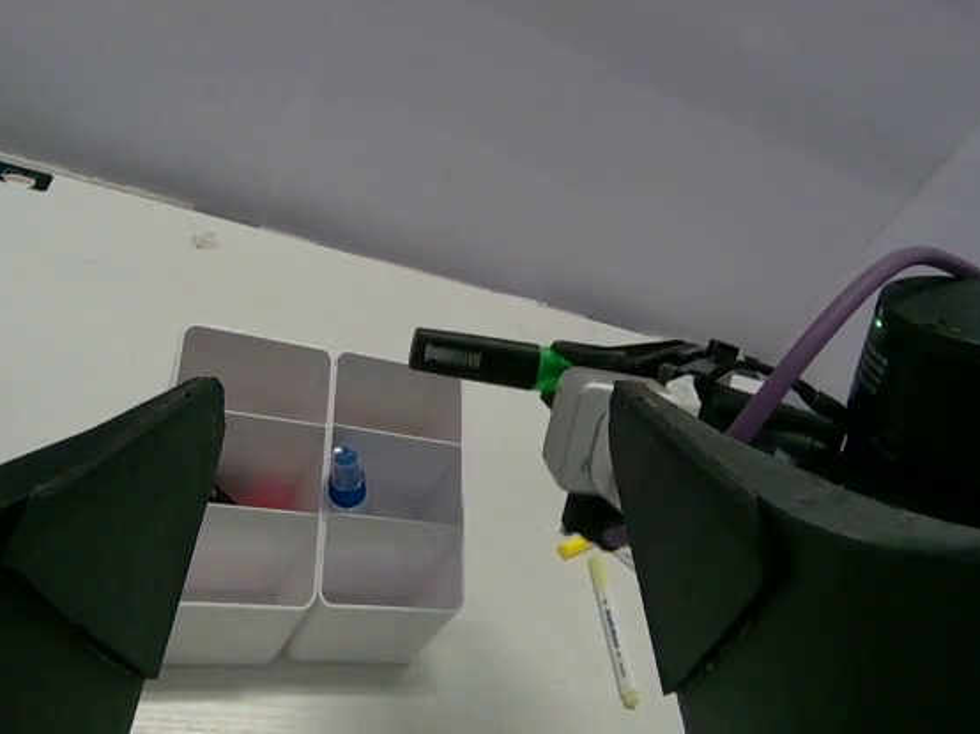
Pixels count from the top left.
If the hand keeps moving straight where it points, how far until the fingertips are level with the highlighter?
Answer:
about 15 cm
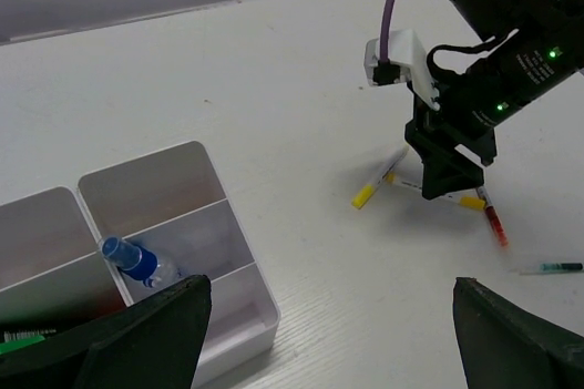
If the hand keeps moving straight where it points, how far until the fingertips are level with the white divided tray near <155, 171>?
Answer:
about 17 cm
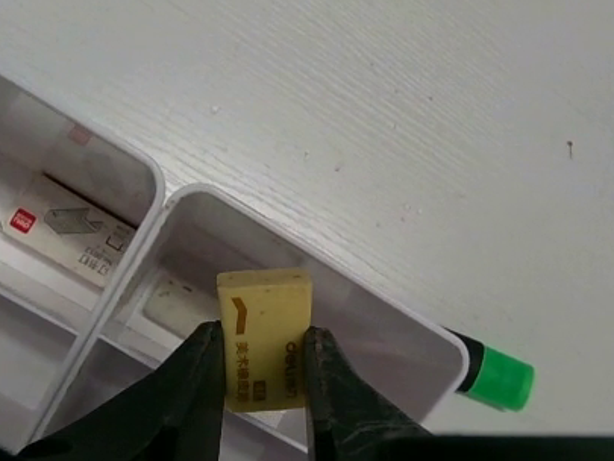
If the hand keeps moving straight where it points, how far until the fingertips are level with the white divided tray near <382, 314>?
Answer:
about 2 cm
